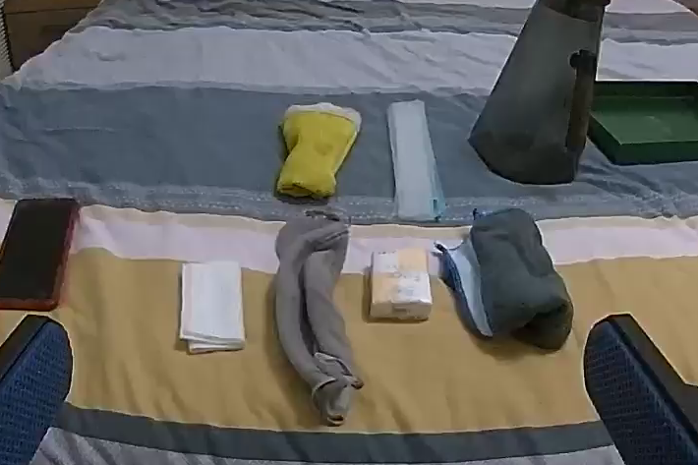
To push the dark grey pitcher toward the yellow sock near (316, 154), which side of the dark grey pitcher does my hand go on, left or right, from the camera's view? right
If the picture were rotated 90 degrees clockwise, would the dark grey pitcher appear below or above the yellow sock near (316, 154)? below
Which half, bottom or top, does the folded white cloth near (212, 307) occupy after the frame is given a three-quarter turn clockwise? bottom
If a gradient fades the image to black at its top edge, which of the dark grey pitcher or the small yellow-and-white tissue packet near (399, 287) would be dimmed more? the dark grey pitcher
